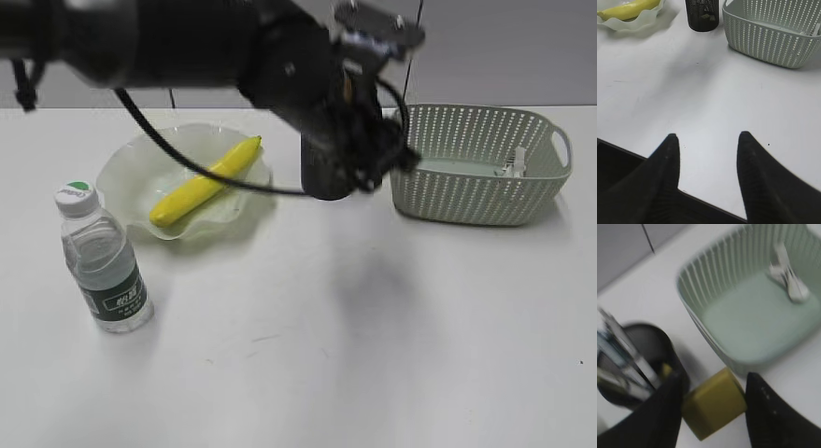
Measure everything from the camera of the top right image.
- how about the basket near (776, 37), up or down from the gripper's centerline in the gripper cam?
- The gripper should go up.
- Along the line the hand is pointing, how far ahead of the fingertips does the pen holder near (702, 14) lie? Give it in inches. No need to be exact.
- Still 18 inches.
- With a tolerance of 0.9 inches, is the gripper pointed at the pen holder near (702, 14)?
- No
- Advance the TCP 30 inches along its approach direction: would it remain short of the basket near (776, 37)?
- No
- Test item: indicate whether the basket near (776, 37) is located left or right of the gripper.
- Should be right.
